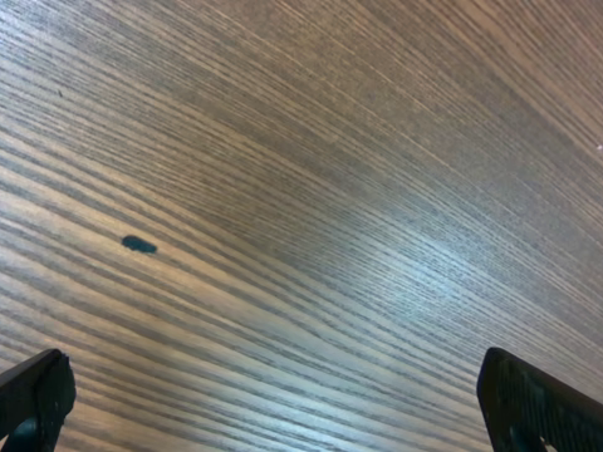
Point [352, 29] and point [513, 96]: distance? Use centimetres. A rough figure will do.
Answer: ~9 centimetres
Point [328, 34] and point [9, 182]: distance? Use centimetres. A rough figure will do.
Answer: ~13 centimetres
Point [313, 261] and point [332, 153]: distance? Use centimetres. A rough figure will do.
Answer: ~5 centimetres
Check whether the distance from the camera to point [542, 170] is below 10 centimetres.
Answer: No.
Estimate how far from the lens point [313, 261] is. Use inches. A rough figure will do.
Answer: Somewhere near 7 inches.
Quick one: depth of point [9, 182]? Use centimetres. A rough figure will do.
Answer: That's 13 centimetres.
